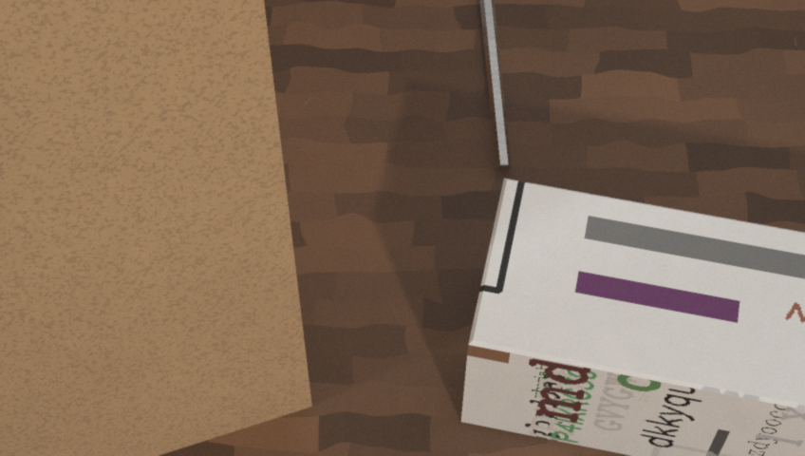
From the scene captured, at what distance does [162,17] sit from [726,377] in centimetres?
15.0

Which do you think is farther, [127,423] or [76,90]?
[127,423]

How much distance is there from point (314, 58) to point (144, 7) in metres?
0.189

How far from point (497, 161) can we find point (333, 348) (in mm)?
68

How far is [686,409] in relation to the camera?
0.309 meters

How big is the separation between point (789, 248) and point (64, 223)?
16.1 centimetres

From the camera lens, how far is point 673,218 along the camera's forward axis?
321mm

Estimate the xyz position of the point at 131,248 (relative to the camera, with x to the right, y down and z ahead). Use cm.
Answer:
(-5.0, 0.4, 26.0)

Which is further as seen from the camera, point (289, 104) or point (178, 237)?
point (289, 104)

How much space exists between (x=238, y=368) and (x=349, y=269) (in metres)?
0.058

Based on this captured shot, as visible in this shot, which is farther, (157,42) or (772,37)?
(772,37)

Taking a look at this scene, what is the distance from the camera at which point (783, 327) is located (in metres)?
0.307

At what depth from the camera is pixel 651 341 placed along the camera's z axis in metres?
0.305

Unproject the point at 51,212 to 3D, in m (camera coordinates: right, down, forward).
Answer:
(-0.060, -0.003, 0.243)

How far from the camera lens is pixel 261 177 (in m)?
0.256

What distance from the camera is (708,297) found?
310mm

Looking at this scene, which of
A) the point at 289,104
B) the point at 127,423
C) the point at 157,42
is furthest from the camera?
the point at 289,104

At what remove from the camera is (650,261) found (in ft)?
1.034

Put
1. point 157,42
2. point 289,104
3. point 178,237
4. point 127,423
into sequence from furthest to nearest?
1. point 289,104
2. point 127,423
3. point 178,237
4. point 157,42

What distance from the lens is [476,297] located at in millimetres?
358

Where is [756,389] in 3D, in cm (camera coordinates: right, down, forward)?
(7.4, 3.4, 29.9)

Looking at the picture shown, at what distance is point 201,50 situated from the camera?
222mm

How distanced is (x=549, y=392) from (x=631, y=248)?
0.037 meters
